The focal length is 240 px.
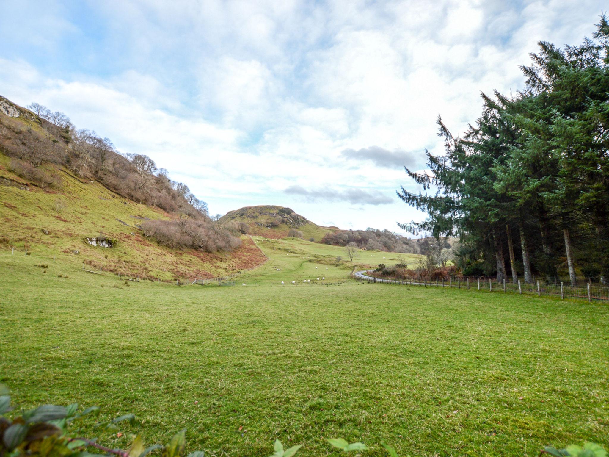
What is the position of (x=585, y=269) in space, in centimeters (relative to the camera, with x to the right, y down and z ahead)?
(1997, 290, 1739)

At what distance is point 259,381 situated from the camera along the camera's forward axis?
6082 mm

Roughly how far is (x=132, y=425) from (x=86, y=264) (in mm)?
28367

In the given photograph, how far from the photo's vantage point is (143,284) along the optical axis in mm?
25000

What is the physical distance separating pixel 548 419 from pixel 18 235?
4047cm

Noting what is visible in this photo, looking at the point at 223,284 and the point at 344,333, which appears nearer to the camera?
the point at 344,333

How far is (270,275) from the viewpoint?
4238 centimetres

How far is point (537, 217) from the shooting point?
745 inches

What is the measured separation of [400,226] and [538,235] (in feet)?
37.0

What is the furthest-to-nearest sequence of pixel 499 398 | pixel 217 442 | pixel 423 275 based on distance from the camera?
1. pixel 423 275
2. pixel 499 398
3. pixel 217 442

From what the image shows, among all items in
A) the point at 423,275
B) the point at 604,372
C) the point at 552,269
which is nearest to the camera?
the point at 604,372

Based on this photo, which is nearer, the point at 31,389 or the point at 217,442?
the point at 217,442

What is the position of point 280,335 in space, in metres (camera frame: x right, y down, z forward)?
(-0.94, 4.18, 9.57)

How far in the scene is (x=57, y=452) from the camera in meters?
0.87

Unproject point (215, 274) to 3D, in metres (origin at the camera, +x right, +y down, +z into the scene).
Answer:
(-14.23, 7.32, 39.00)

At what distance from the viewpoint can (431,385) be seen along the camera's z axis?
5.79 meters

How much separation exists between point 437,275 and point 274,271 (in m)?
28.1

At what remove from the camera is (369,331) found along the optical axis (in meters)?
10.0

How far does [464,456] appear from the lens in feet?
12.6

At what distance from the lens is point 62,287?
1652cm

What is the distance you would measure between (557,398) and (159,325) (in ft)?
41.7

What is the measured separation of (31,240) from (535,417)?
3935 centimetres
